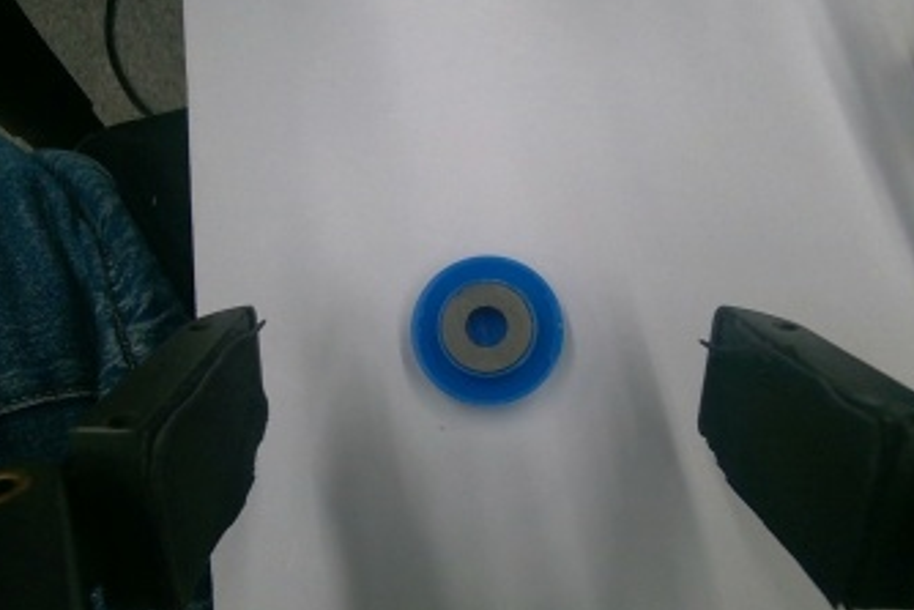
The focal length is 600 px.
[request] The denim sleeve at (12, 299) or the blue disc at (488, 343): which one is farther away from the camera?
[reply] denim sleeve
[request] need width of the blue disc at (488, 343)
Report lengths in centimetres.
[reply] 2.8
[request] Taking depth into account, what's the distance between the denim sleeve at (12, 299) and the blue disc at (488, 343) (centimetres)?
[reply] 15.9
